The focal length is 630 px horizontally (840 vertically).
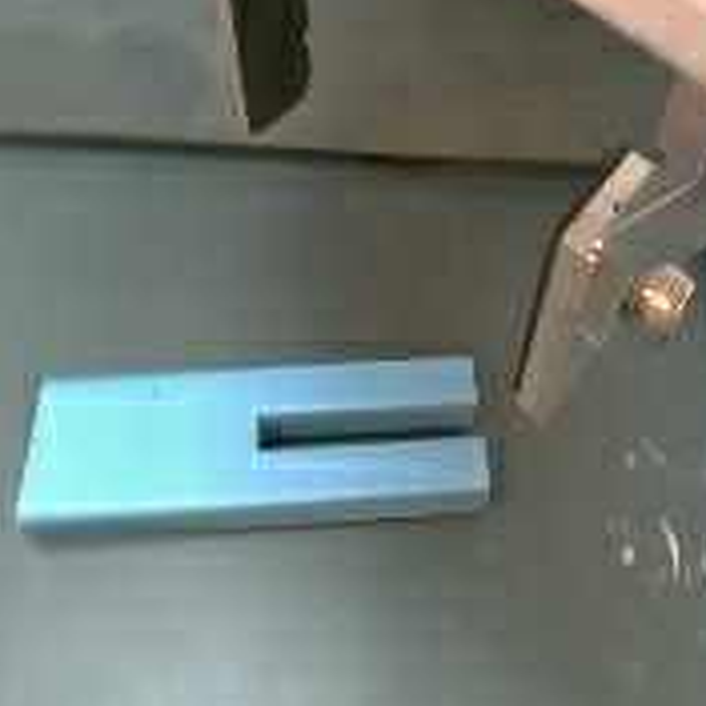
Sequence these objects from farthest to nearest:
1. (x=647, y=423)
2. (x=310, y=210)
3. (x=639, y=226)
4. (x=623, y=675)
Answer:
(x=310, y=210) → (x=647, y=423) → (x=623, y=675) → (x=639, y=226)

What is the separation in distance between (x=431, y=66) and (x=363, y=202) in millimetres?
53

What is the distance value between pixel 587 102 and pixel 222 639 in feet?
0.719

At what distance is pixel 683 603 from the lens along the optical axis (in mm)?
199

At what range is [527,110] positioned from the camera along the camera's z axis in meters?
0.271

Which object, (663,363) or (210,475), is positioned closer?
(210,475)

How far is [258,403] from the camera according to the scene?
0.701 ft

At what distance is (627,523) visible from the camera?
0.693 feet

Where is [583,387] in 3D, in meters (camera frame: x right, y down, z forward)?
(0.087, 0.010, 0.234)

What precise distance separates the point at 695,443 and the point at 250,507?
16.0 cm

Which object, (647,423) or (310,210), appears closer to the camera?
(647,423)

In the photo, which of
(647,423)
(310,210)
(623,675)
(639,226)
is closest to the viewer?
(639,226)

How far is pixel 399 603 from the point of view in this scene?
20.0 centimetres

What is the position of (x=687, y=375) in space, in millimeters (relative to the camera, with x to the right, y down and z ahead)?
(129, 6, 237)

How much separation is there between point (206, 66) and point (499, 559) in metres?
0.196

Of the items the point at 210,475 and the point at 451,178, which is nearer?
the point at 210,475

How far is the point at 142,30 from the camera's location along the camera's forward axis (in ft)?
0.894

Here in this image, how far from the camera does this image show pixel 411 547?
0.208 metres

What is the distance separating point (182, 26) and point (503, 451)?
19.1cm

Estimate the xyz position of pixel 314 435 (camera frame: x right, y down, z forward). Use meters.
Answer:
(-0.013, 0.022, 0.221)

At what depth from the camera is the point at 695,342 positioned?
0.799 feet

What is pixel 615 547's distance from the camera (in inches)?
8.17
